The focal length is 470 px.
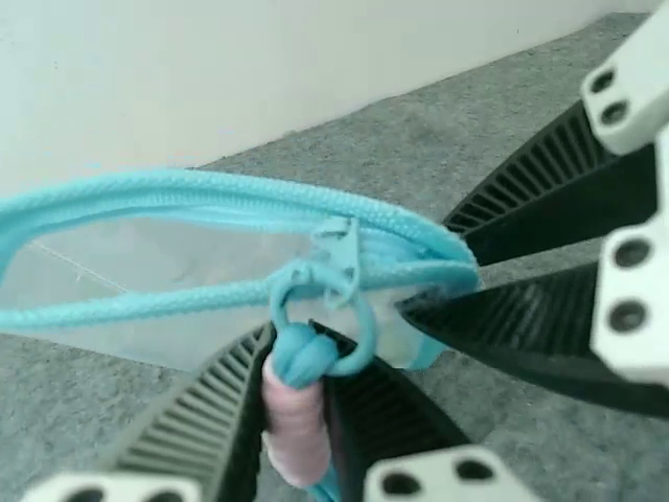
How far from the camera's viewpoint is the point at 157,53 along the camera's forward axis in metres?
0.42

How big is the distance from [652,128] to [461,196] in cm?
29.3

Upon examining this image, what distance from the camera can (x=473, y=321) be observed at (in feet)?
0.35

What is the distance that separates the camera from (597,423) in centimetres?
24.3

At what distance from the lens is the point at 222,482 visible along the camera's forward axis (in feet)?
0.25

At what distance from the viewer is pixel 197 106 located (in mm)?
461

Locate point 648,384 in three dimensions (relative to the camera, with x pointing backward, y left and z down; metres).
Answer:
(-0.071, -0.047, 0.020)

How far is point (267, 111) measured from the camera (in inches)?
19.26

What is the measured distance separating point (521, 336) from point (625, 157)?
4.2 centimetres

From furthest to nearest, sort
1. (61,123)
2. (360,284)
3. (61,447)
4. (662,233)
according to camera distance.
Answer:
1. (61,123)
2. (61,447)
3. (360,284)
4. (662,233)

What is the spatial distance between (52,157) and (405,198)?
12.78 inches

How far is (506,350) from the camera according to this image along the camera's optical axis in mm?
95

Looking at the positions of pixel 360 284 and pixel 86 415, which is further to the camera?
pixel 86 415

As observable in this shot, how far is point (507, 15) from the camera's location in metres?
0.53

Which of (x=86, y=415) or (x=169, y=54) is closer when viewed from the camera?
(x=86, y=415)

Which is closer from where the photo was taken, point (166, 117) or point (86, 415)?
point (86, 415)

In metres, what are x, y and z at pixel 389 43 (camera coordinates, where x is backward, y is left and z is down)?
(-0.498, -0.059, -0.220)

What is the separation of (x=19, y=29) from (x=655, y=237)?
458 millimetres

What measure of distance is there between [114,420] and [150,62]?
30.9cm

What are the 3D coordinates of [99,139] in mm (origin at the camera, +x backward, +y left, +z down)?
(-445, 219, -106)

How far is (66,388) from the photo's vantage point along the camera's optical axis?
0.969ft

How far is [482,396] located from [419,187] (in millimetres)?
187

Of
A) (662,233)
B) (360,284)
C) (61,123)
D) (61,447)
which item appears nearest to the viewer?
(662,233)
